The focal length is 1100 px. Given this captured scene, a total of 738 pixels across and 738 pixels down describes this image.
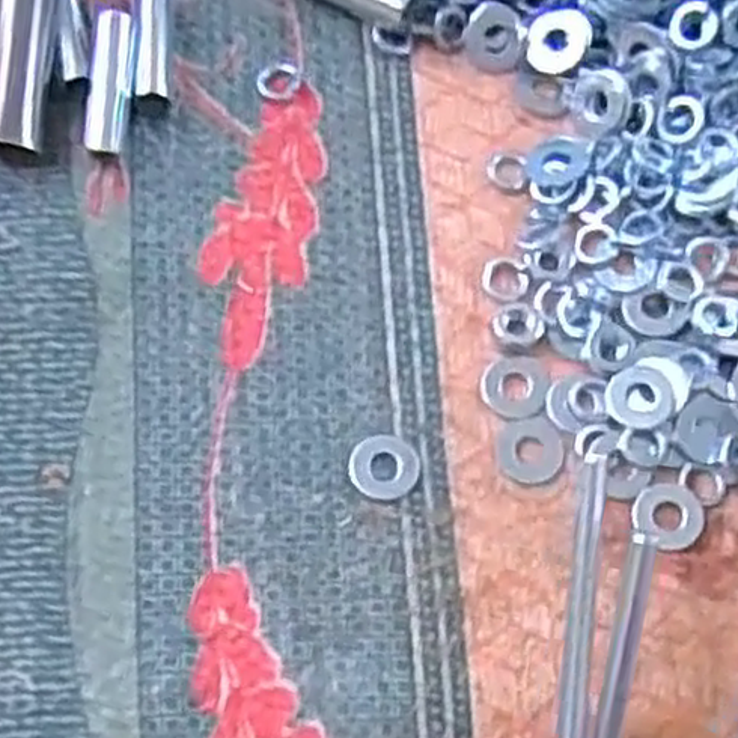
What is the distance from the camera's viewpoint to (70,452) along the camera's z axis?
0.298 metres

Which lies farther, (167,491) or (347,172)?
(347,172)

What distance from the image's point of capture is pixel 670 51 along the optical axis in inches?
12.74

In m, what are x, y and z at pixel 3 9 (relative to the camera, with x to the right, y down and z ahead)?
(-0.103, -0.101, 0.321)

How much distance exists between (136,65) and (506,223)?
11.7 cm

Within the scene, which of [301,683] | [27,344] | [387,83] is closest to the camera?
[301,683]

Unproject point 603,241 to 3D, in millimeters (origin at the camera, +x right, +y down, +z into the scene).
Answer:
(68, -37, 321)

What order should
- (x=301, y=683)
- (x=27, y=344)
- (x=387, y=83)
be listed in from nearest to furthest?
(x=301, y=683), (x=27, y=344), (x=387, y=83)

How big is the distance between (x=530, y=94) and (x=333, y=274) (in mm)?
85

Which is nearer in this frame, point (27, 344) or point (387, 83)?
point (27, 344)

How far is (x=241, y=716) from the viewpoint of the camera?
0.272 m

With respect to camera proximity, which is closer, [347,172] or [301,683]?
[301,683]

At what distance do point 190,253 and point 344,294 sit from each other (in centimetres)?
4.6

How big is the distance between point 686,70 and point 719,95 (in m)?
0.012

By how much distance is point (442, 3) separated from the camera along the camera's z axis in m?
0.342

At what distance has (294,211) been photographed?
1.072 ft

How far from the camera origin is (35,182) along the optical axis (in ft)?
1.058

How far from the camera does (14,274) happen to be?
312 millimetres

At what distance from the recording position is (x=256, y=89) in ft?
1.115

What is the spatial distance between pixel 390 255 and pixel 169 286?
2.52 inches

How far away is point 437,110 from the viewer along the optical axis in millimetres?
340

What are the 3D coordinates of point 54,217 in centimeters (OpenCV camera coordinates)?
(-8.9, -4.3, 31.9)

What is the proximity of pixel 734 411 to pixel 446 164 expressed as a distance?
0.362ft
